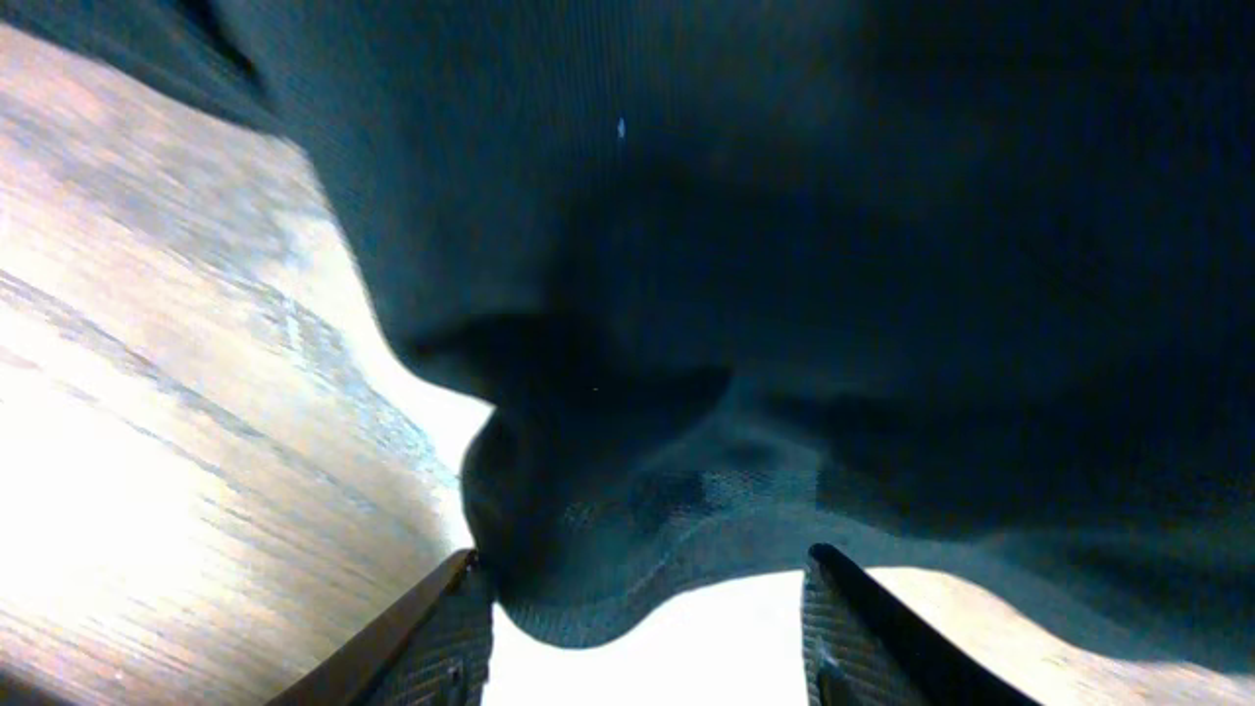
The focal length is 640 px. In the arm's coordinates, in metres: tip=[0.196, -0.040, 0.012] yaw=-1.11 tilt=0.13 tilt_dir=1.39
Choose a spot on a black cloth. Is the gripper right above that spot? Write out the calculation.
Black cloth: at (812, 248)
Where the gripper would land: (642, 486)
Offset right in the picture: about 0.025 m
Offset up in the picture: about 0.046 m
Picture right, in the arm's axes = (cos(yaw), sin(yaw)) = (cos(-1.11), sin(-1.11)) = (0.445, -0.896)
Picture up, in the arm's axes = (-sin(yaw), cos(yaw)) = (0.896, 0.445)
Move = offset right * picture right + offset up * picture up = 0.025 * (0.445, -0.896) + 0.046 * (0.896, 0.445) = (0.052, -0.002) m
Goal = tip + move = (0.196, -0.040) + (0.052, -0.002) = (0.248, -0.042) m
Distance to move = sqrt(0.052^2 + (-0.002)^2) = 0.052 m
Lined up (within 0.02 m)? 0.052 >= 0.02, so no
